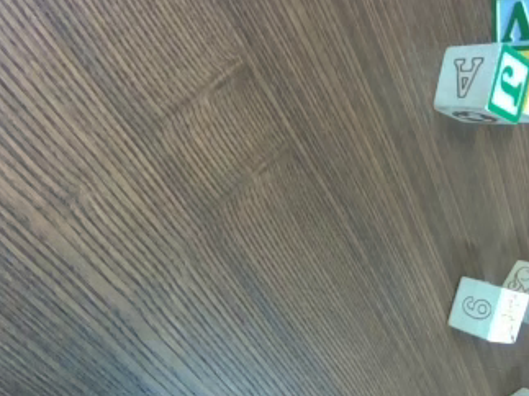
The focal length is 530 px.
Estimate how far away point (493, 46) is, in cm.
23.6
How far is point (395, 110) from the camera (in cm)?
24.2
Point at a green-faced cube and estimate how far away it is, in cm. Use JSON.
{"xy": [485, 71], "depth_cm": 23.8}
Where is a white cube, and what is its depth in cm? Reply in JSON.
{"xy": [488, 306], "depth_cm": 29.2}
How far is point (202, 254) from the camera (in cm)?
19.8
